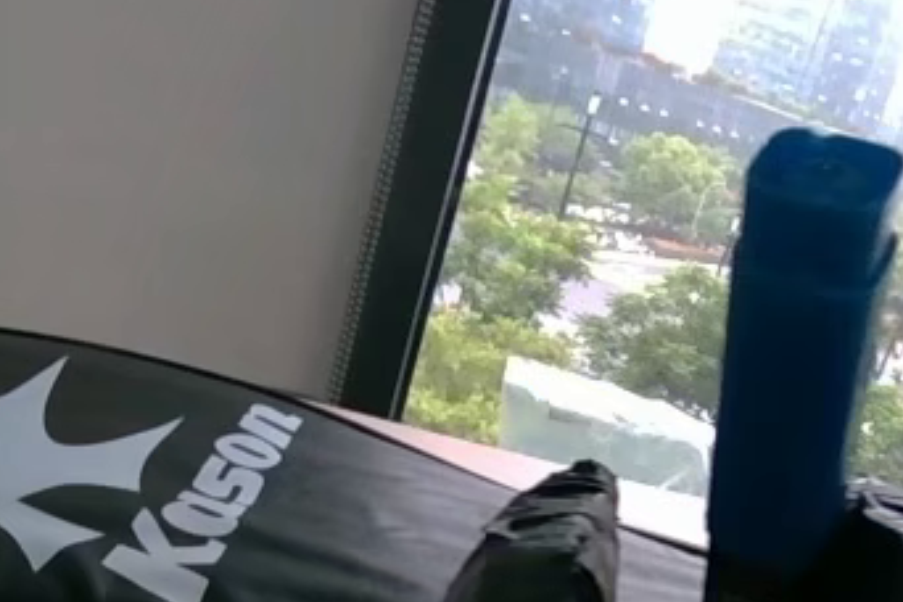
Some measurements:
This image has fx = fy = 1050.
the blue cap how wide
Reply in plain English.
Approximately 1.1 centimetres.
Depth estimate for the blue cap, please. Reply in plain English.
The depth is 7.5 centimetres.
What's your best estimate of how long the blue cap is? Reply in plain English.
around 3.5 centimetres
